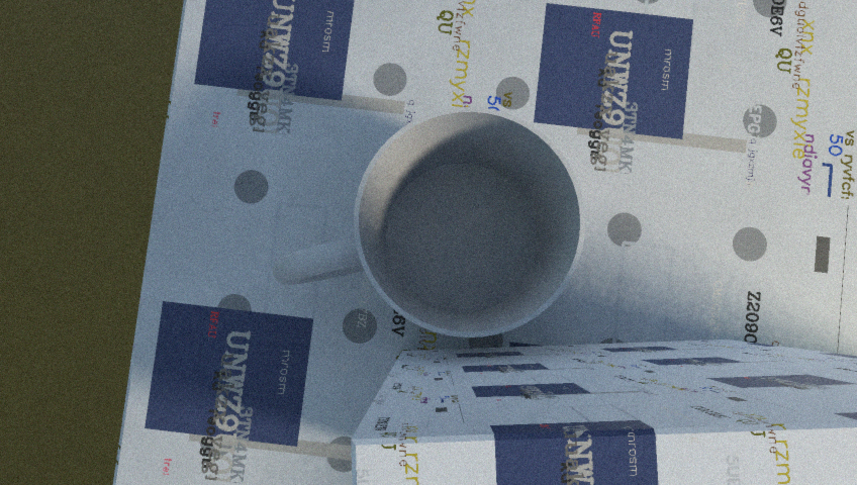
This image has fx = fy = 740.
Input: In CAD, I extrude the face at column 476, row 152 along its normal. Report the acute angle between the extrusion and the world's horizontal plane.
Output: 5°
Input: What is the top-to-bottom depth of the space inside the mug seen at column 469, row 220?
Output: 68 mm
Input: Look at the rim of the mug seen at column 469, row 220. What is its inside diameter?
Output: 75 mm
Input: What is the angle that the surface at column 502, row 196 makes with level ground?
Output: 0°
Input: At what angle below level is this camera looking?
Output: 85°
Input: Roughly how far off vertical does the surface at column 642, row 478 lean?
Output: 90°
